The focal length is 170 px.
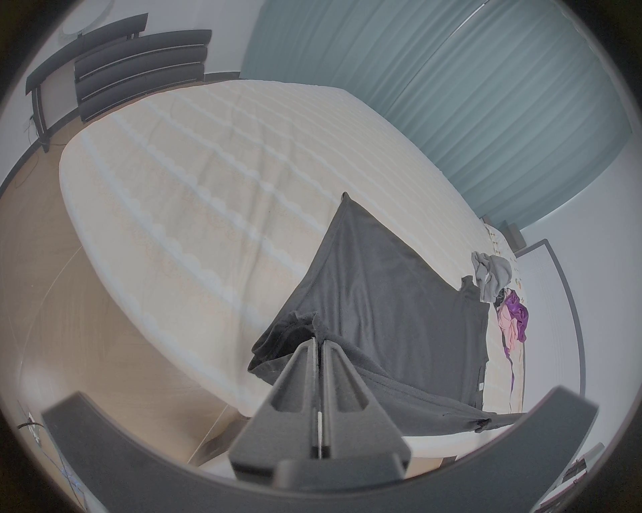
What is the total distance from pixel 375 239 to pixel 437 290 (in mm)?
194

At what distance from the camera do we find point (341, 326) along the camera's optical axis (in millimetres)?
204

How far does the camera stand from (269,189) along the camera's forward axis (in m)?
0.244

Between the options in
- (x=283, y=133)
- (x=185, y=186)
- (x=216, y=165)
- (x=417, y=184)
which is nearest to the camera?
(x=185, y=186)

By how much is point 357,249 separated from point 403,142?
91.2 cm

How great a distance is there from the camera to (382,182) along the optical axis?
0.414 meters

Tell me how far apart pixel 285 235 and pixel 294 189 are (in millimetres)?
91

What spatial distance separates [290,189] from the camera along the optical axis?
264mm

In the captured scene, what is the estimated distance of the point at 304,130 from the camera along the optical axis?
1.204 feet

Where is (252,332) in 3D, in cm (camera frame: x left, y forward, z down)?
(6.9, 16.2, 7.7)

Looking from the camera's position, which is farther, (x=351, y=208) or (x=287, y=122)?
(x=287, y=122)

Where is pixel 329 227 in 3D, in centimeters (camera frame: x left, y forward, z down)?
(-1.4, 26.5, -4.5)

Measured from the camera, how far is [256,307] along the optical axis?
174 millimetres

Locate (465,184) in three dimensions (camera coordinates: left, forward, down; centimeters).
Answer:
(-129.4, 118.0, -64.3)

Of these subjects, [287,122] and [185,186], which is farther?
[287,122]

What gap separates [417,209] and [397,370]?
419 millimetres

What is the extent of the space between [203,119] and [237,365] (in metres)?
0.425

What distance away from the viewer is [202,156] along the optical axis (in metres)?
0.213

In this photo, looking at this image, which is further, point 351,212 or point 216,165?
point 351,212

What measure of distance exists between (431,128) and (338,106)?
0.981m

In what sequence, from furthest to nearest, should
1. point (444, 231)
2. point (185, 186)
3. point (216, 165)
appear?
point (444, 231) → point (216, 165) → point (185, 186)

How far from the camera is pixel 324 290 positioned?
0.706 feet

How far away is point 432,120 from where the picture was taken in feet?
3.204
